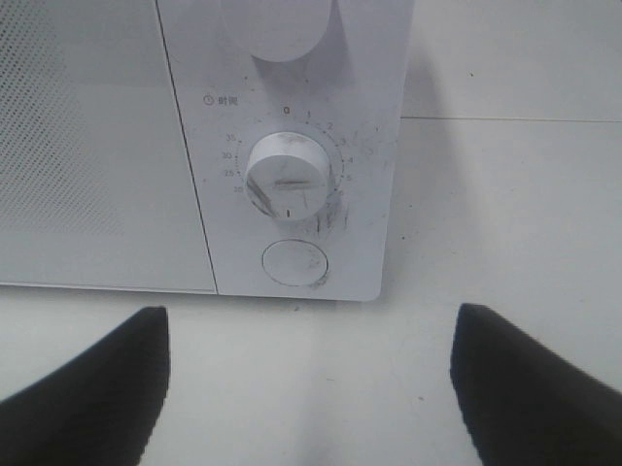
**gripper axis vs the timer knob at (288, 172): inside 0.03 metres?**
yes

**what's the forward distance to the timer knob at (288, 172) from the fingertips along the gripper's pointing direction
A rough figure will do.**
The timer knob at (288, 172): 9 centimetres.

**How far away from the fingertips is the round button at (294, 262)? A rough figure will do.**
Estimated at 14 centimetres.

